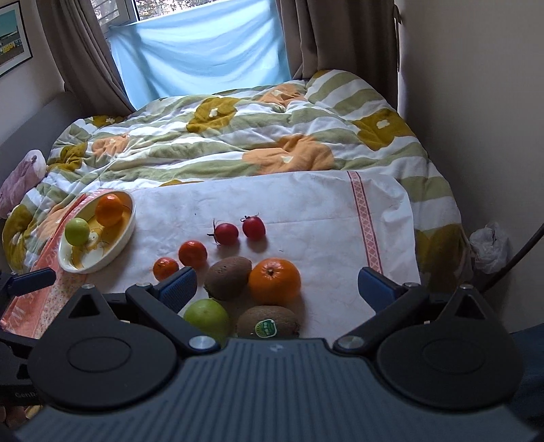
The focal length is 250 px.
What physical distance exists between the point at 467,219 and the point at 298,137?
69.3 cm

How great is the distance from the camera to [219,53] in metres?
1.328

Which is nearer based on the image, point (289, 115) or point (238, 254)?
point (238, 254)

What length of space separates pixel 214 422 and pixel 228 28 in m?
1.644

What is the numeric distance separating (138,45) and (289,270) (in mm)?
1760

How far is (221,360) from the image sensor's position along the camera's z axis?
0.166 feet

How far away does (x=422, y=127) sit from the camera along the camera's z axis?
1019 millimetres

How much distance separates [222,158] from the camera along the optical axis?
81.5 centimetres

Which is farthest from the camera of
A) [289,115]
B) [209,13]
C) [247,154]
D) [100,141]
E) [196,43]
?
[196,43]

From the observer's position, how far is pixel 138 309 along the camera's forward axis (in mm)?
73

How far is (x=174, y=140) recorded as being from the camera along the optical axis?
101.2cm

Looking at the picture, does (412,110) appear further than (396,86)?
No

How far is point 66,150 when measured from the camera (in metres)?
1.031

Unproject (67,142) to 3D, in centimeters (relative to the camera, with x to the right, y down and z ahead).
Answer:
(-122.0, -38.9, 107.5)

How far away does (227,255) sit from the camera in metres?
0.342

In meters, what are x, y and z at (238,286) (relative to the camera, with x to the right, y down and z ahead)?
(-0.042, 0.089, 0.279)

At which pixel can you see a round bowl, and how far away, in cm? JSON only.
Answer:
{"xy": [102, 244], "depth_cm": 38.3}

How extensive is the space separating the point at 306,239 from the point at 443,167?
88.1 centimetres
